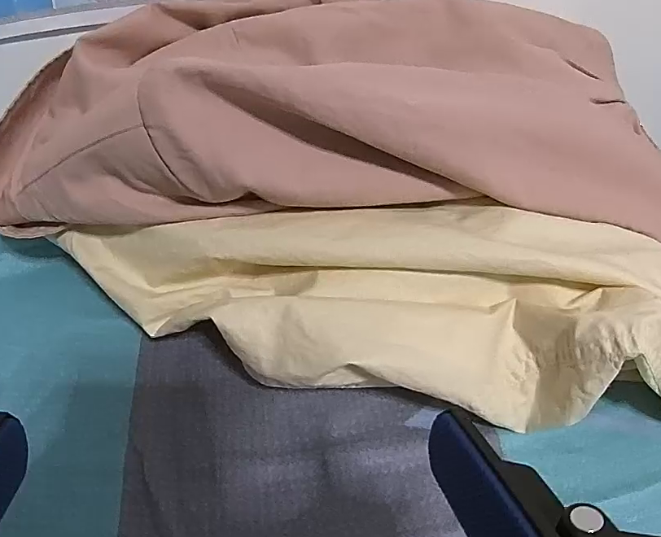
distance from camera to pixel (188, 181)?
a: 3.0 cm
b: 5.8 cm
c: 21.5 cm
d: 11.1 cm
c

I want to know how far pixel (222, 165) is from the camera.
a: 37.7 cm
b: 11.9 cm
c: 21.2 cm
c

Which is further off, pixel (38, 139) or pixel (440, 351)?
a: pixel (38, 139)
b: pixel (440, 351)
a

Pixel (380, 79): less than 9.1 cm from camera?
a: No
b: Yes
a

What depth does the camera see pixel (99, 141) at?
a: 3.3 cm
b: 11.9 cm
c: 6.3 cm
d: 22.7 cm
d

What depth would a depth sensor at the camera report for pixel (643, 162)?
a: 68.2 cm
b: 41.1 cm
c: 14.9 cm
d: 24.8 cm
d

